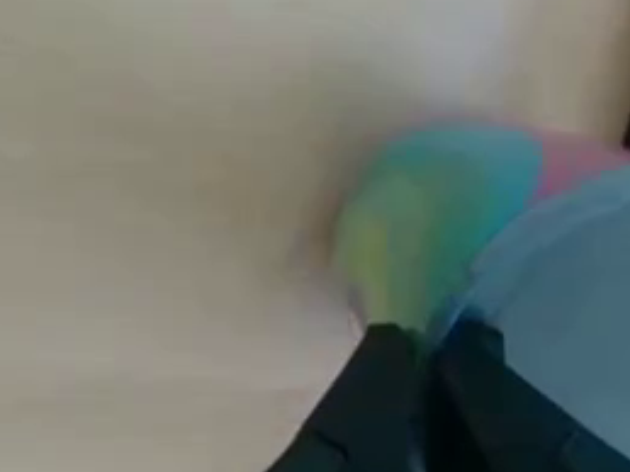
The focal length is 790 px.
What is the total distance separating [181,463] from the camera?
7.52 inches

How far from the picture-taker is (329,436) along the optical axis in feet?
0.237

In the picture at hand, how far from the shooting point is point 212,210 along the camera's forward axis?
0.175 meters

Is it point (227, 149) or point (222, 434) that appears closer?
point (227, 149)

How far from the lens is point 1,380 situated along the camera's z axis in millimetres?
172

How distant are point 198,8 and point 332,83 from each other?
0.109 feet

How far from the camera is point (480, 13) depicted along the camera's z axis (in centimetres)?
18.0

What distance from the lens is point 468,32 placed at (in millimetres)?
180

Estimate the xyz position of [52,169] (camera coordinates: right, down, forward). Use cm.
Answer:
(-5.4, -1.4, 16.2)

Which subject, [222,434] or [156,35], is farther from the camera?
[222,434]

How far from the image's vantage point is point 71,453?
0.596ft

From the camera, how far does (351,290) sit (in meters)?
0.179

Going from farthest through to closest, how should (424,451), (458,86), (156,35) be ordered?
(458,86), (156,35), (424,451)

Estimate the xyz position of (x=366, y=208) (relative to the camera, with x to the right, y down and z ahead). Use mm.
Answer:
(11, -6, 174)

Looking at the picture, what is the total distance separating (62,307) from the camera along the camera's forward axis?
6.72 inches

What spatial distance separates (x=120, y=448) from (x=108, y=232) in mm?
53

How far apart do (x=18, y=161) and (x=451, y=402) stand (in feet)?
0.361

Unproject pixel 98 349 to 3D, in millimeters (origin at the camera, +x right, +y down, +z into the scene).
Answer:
(-48, 25, 176)

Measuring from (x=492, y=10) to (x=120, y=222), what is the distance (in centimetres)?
9.7

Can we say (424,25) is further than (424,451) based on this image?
Yes

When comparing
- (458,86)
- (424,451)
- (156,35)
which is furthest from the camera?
(458,86)

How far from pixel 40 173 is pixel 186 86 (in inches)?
1.37

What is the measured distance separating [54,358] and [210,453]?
45mm
